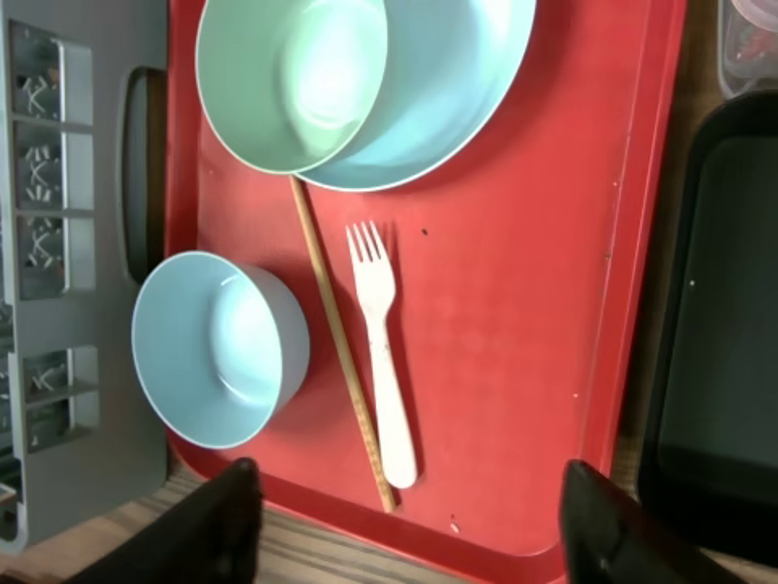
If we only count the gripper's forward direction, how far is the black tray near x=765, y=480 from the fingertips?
About 11.3 cm along the axis.

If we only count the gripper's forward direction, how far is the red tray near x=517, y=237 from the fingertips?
About 19.0 cm along the axis.

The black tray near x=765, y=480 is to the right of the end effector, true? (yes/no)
yes

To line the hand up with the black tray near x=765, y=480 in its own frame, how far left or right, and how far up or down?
It's 16.5 cm to the right and 10.9 cm down.

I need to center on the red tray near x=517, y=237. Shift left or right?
Confirmed: right.

